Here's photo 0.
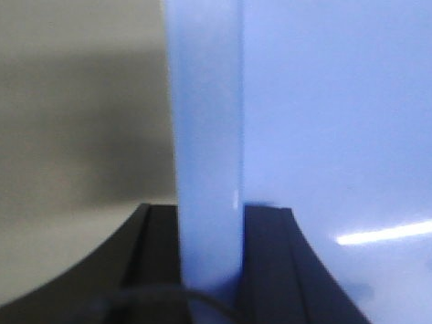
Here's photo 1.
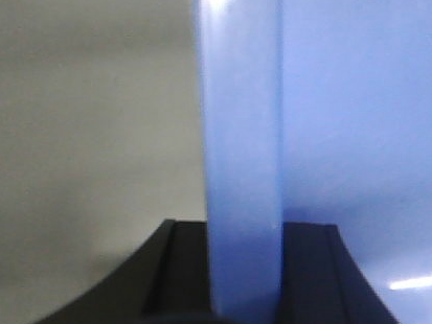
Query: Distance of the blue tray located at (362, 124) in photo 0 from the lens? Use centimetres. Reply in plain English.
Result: Close to 13.5cm.
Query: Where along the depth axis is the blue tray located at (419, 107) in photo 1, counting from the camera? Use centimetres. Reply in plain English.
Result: The blue tray located at (419, 107) in photo 1 sits about 12.3cm away.
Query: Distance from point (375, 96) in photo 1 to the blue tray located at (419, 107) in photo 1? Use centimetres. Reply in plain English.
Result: Estimated: 1.2cm.
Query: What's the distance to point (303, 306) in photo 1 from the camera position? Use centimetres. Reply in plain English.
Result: Looks like 8.2cm.
